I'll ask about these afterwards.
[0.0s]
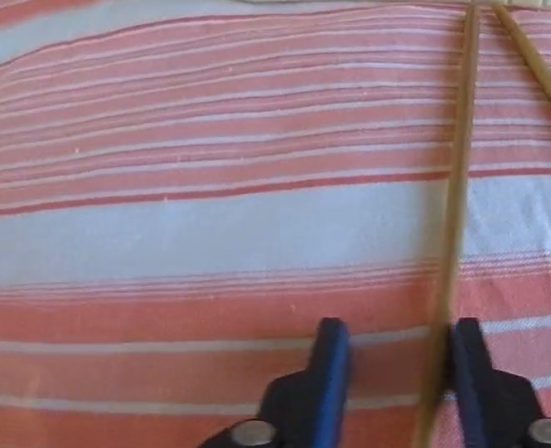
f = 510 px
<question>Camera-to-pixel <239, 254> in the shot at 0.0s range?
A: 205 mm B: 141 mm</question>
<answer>B</answer>
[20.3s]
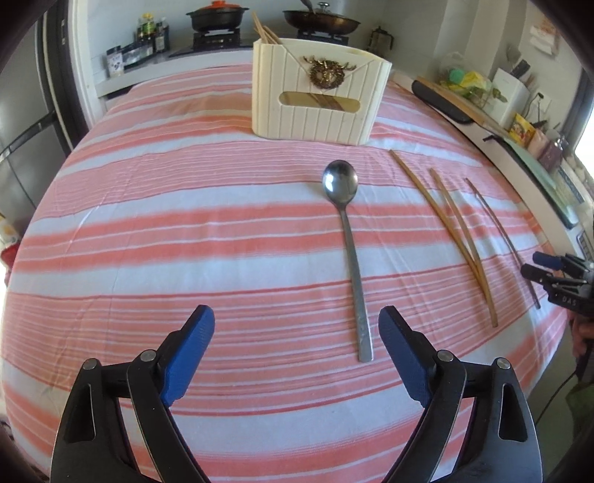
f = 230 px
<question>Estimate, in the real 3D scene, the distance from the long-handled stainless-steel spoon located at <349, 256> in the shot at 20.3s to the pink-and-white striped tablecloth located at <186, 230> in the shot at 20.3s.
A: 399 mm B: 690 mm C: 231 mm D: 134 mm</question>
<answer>D</answer>
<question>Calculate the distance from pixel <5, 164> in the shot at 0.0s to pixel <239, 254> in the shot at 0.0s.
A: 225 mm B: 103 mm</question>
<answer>B</answer>
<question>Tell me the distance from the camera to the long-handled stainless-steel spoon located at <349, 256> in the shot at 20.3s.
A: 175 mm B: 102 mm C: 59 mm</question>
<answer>A</answer>
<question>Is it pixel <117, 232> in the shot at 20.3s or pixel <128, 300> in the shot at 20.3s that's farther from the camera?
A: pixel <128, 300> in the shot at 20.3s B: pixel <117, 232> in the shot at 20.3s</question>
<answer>B</answer>
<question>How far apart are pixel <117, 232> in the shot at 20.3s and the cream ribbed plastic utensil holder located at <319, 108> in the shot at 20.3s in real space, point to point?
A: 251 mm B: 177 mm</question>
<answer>A</answer>
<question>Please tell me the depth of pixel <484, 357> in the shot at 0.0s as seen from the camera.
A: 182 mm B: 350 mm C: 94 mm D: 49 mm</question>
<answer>C</answer>
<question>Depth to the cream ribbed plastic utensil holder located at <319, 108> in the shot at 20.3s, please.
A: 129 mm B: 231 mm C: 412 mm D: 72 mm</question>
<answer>B</answer>
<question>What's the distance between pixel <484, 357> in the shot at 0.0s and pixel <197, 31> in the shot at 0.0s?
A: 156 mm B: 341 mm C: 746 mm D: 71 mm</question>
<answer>A</answer>
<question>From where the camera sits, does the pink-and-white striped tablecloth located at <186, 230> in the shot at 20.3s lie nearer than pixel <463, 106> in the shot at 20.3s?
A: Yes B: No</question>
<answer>A</answer>
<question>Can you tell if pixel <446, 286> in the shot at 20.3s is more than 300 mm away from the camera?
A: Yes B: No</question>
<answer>B</answer>
